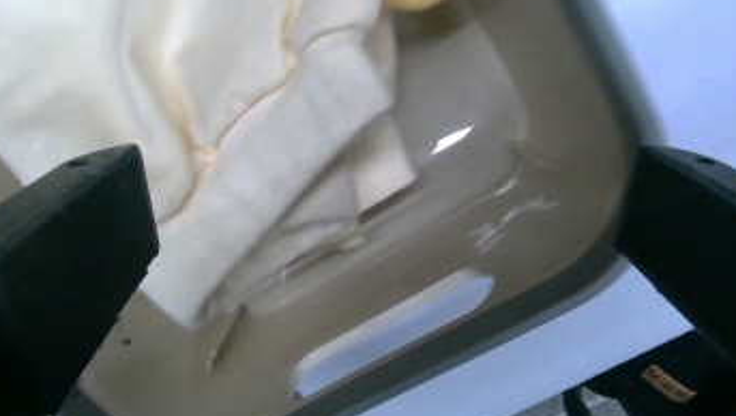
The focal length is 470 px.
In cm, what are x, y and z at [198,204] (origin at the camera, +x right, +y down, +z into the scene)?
(-5.4, -0.1, 14.7)

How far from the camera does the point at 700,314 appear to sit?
0.245ft

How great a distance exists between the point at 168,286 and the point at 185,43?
0.079 metres

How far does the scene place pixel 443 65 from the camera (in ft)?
0.607

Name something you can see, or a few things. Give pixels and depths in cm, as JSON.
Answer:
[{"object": "cloth", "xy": [230, 93], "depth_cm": 14.3}]

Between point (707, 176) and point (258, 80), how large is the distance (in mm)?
115

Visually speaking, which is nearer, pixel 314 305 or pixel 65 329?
pixel 65 329

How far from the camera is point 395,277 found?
0.217m

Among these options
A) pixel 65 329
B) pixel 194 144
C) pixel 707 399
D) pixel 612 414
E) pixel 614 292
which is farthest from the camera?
pixel 612 414

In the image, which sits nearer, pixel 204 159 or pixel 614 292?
pixel 204 159

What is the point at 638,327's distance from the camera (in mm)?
230

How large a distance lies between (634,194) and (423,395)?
19.0cm

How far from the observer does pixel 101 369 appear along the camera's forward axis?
0.175 meters

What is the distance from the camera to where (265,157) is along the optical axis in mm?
143

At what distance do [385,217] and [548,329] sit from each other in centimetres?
10.0

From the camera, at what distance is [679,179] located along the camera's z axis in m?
0.076

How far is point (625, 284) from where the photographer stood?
0.221m

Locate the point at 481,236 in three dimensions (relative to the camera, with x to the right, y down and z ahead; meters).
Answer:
(0.051, 0.013, 0.209)
